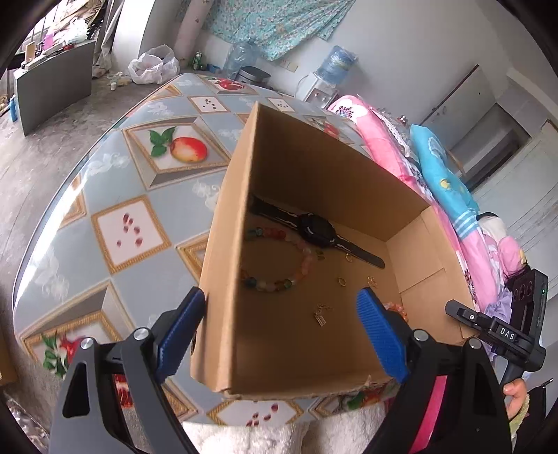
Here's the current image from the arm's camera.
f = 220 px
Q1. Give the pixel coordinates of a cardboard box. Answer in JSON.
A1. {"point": [314, 168]}

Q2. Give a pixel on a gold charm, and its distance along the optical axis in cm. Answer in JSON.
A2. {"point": [321, 318], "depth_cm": 22.4}

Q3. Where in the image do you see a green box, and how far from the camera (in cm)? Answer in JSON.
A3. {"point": null, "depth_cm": null}

